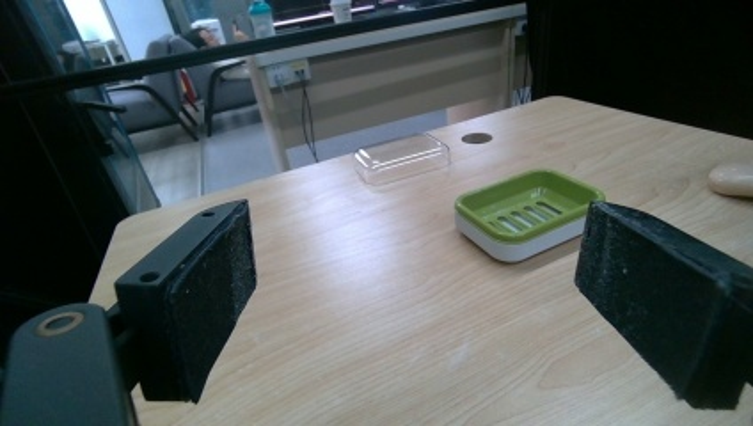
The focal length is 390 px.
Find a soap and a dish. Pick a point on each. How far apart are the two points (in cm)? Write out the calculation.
Soap: pixel (732, 180), depth: about 39.1 cm
Dish: pixel (531, 213), depth: about 40.2 cm
Difference across the image: about 20.5 cm
Depth difference = 40.2 - 39.1 = 1.1 cm
Total distance = sqrt(difference across the image^2 + depth difference^2) = sqrt(20.5^2 + 1.1^2) = 20.5 cm
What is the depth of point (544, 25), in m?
1.250
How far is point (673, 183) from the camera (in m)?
0.428
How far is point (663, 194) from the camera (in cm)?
41.4
